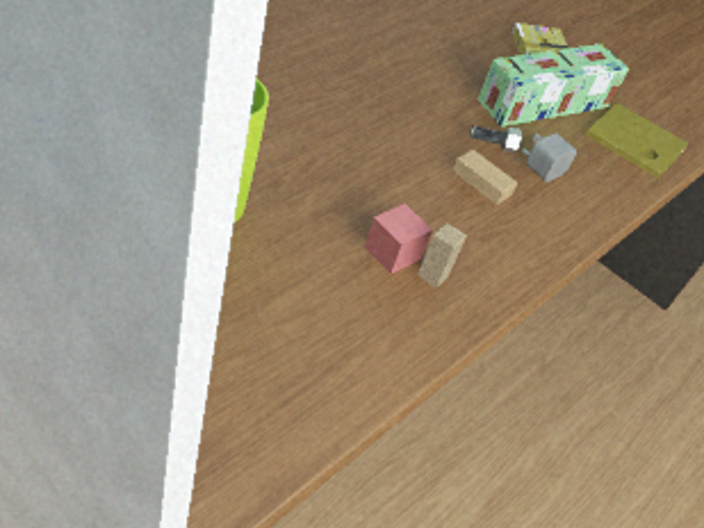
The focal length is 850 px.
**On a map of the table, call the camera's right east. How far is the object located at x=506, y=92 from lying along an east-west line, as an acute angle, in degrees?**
approx. 28°

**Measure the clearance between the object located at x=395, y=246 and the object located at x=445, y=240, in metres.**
approx. 0.010 m

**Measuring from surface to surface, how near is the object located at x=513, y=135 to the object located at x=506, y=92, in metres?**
approx. 0.025 m

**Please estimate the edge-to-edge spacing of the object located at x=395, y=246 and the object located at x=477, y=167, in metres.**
approx. 0.132 m

